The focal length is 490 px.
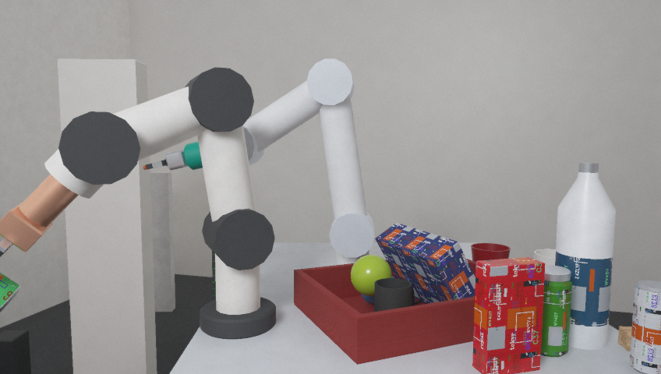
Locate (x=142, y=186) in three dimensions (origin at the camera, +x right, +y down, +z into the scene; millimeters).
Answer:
(-651, -1, 1683)

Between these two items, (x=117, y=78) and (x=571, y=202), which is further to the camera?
(x=117, y=78)

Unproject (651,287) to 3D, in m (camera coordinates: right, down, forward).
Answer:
(0.472, 0.148, 0.716)

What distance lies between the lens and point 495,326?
712 mm

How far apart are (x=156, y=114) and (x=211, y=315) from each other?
36.3 centimetres

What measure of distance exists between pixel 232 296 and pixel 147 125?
0.33 m

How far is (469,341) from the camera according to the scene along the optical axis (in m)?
0.84

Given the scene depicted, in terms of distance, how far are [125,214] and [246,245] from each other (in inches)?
38.93

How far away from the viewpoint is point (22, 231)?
713mm

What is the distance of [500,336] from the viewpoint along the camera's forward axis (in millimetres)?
716

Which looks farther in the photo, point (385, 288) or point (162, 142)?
point (385, 288)

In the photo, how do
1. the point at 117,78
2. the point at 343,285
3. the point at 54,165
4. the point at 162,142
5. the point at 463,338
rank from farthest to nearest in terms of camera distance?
the point at 117,78 → the point at 343,285 → the point at 463,338 → the point at 162,142 → the point at 54,165

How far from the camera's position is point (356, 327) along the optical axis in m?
0.76

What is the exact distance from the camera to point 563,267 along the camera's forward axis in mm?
805

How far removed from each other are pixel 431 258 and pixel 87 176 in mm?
577

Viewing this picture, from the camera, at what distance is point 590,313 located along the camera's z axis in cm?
80.9

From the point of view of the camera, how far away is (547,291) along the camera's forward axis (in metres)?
0.78
